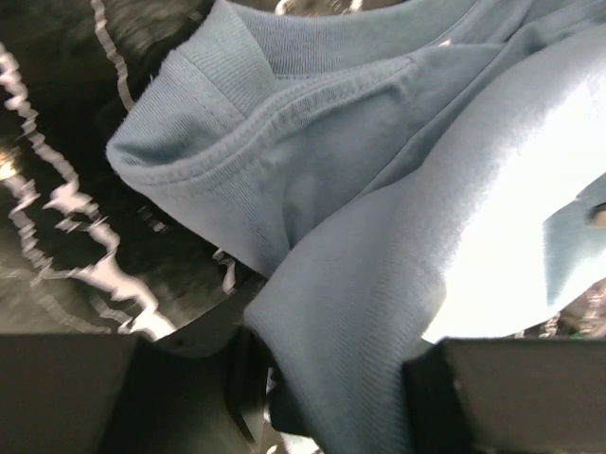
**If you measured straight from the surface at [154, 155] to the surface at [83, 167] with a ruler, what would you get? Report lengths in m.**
0.021

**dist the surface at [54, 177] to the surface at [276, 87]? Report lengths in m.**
0.079

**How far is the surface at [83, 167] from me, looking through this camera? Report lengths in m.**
0.110

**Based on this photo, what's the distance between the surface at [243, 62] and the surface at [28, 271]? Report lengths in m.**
0.097

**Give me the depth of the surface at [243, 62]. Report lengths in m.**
0.123

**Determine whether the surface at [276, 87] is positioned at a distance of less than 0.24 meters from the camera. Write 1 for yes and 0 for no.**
1

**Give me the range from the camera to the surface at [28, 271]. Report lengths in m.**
0.115

